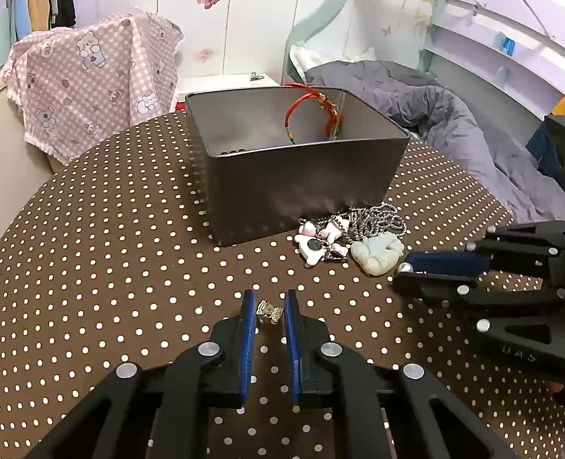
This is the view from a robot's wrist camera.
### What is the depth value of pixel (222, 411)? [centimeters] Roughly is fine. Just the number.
10

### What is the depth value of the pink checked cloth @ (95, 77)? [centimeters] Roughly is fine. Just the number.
58

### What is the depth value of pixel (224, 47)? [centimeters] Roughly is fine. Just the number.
126

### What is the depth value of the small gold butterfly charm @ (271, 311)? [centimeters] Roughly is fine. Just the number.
14

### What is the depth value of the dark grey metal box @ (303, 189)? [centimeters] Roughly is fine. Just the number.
16

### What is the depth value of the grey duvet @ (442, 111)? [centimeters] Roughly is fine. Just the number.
86

